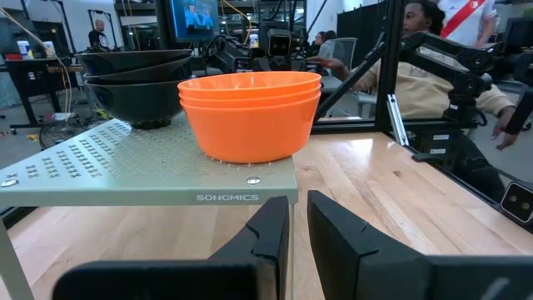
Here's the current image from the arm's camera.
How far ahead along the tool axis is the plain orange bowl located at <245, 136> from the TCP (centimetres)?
8.6 cm.
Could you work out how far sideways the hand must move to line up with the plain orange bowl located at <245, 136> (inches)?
Left by 1.1 in.
